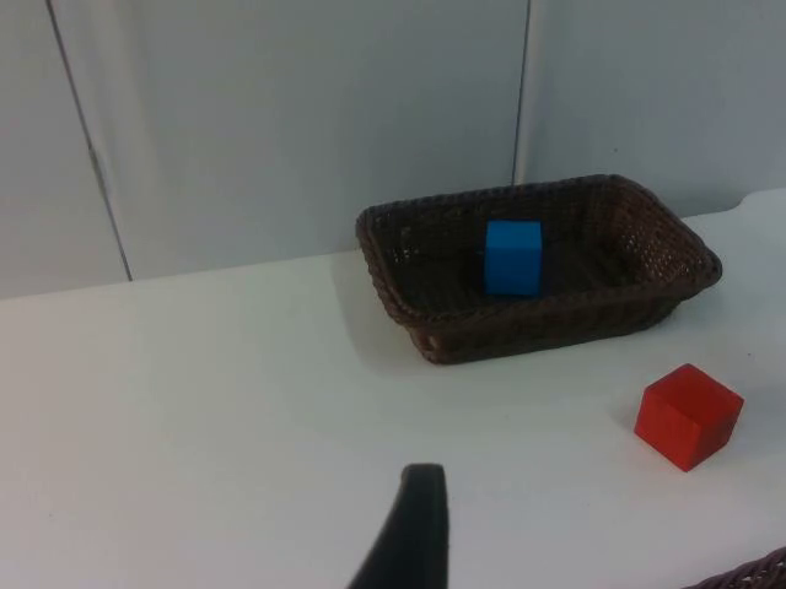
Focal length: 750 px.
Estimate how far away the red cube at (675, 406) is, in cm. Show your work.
True size ≈ 7.1 cm
Opposite edges: (649, 386), (724, 443)
Size in pixels = sqrt((724 - 649)^2 + (443 - 386)^2) = 94 px
Distance from the camera = focal length * true size / size in pixels = 750 * 7.1 / 94 = 56.6 cm
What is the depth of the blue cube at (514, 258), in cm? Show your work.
True size ≈ 4.8 cm
Opposite edges: (485, 258), (540, 258)
Size in pixels = 540 - 485 = 55 px
Distance from the camera = focal length * true size / size in pixels = 750 * 4.8 / 55 = 65.5 cm
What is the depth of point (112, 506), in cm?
53.7
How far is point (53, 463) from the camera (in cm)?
56.9
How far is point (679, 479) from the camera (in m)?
0.550
